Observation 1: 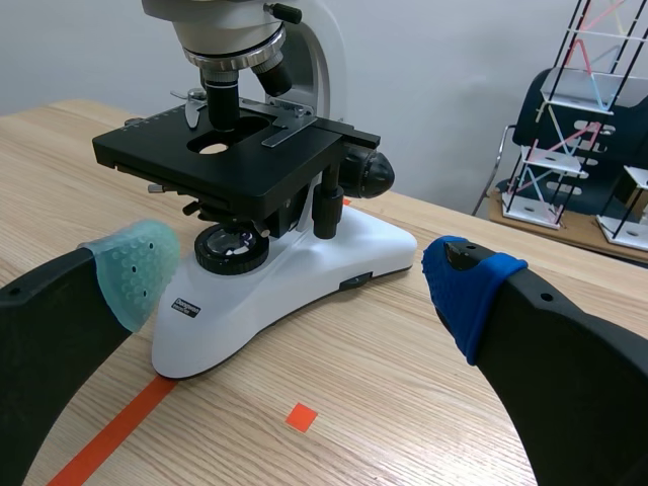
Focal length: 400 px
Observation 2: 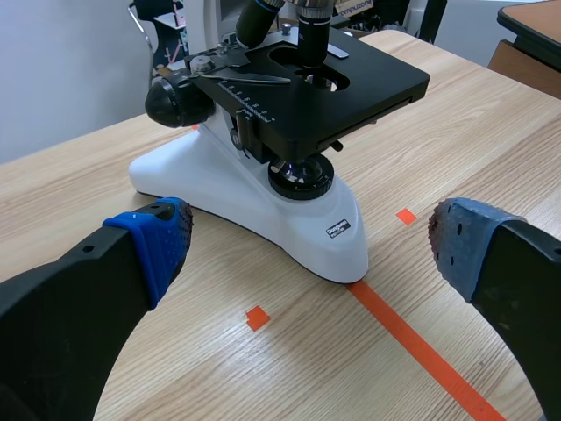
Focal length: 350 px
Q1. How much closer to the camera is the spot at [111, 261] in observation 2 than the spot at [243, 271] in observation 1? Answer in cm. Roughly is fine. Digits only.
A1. 25

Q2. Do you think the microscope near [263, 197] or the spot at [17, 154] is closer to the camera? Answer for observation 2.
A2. microscope near [263, 197]

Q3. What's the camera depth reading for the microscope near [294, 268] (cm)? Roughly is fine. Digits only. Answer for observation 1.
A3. 37

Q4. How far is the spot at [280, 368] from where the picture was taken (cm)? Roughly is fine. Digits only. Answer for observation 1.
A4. 35

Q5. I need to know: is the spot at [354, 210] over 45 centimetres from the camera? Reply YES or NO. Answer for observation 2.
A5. NO

